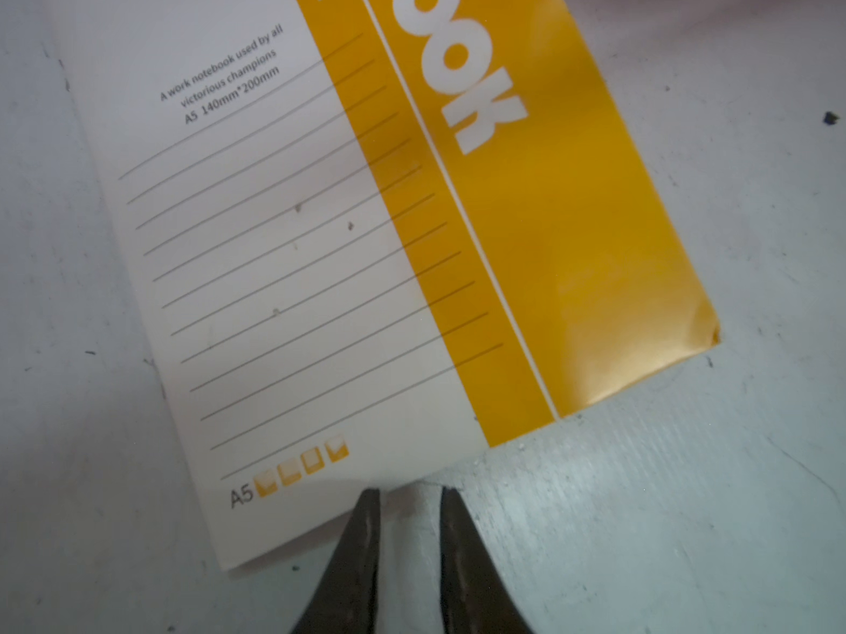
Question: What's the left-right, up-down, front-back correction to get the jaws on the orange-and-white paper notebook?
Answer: It's 0.1 cm to the right, 4.3 cm up and 5.2 cm forward.

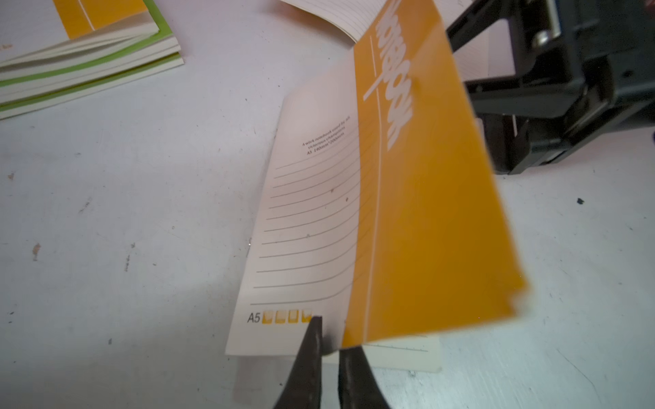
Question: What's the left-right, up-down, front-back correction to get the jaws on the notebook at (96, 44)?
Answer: It's 18.6 cm to the left, 11.0 cm up and 15.4 cm forward.

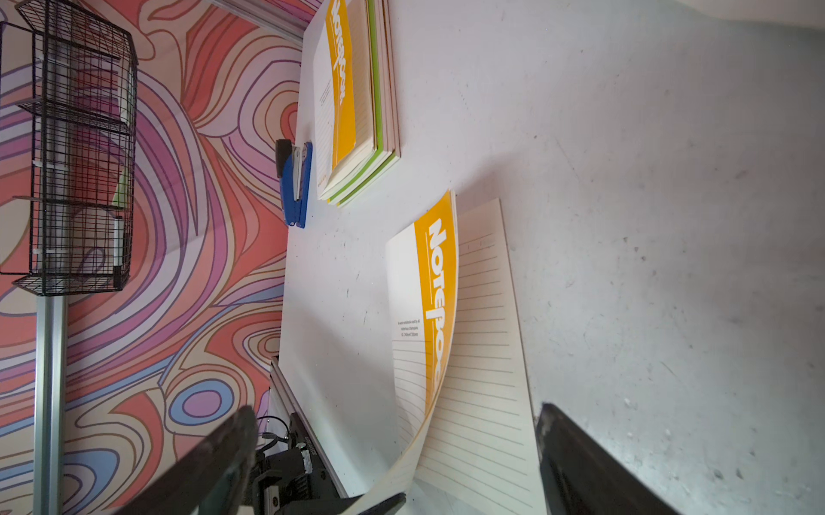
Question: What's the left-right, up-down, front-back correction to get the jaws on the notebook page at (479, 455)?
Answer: It's 5.7 cm to the right, 12.6 cm down and 6.6 cm forward.

